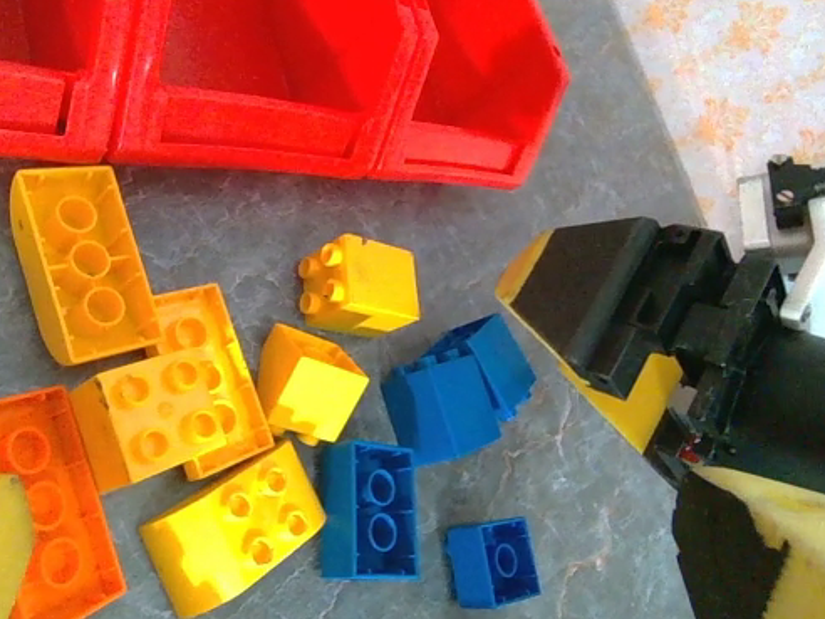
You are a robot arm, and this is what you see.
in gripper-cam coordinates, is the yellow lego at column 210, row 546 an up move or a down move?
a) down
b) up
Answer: a)
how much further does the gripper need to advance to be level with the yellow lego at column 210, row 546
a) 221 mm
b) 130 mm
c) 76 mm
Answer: c)
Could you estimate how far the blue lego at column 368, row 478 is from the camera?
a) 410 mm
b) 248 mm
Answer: b)
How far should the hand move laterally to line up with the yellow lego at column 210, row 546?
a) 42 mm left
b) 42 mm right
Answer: a)
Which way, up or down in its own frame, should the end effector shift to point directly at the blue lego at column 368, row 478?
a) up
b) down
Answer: b)
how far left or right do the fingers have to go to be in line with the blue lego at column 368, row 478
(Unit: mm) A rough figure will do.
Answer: 8 mm right
